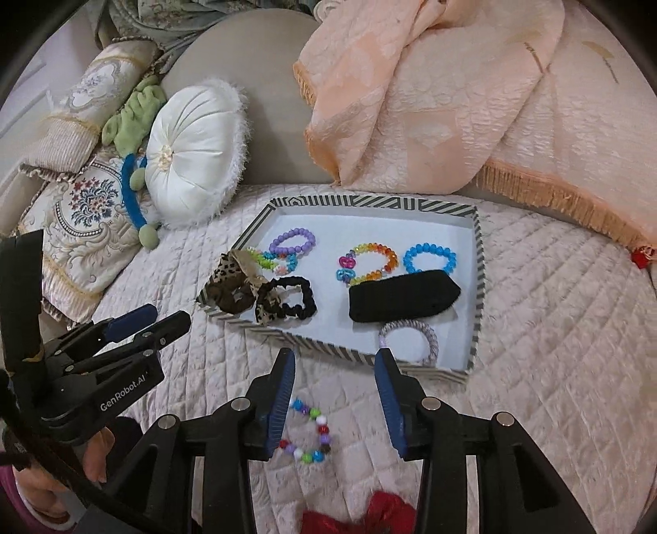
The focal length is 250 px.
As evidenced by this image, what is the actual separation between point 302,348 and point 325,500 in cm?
15.8

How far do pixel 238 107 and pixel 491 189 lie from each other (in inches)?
20.09

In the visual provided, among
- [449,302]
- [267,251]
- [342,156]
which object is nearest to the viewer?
[449,302]

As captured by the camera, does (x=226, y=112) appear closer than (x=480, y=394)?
No

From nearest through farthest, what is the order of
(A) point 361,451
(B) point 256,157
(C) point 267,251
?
1. (A) point 361,451
2. (C) point 267,251
3. (B) point 256,157

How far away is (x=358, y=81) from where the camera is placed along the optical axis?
29.0cm

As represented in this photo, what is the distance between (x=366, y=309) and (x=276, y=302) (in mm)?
105

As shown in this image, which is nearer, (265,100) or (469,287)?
(469,287)

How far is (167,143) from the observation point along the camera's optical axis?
0.44 m

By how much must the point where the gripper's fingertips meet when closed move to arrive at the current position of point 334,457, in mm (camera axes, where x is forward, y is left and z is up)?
(56, -3, -107)

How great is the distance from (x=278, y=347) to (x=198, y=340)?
0.13m

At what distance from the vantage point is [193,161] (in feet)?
1.40

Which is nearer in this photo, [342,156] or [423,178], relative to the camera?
[423,178]

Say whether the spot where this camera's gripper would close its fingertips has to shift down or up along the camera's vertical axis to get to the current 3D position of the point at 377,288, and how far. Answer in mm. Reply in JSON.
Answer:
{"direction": "up", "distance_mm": 39}

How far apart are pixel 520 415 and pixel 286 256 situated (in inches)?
13.67

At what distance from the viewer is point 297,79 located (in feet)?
1.16

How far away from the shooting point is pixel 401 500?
13.9 cm

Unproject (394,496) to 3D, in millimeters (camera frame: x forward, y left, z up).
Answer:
(144, -49, -158)

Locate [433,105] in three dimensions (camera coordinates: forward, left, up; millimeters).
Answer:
(272, -150, 270)

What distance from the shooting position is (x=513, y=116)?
207 mm

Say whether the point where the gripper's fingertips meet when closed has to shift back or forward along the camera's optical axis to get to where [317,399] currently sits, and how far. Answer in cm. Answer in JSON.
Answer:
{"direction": "forward", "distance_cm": 9.7}

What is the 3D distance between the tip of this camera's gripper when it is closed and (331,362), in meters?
0.12

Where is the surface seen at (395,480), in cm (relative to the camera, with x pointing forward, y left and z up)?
(16.0, -5.3, -15.4)

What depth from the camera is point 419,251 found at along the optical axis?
302 mm

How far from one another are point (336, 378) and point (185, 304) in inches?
11.07

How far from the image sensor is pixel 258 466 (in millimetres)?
190

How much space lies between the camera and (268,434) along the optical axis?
0.07 meters
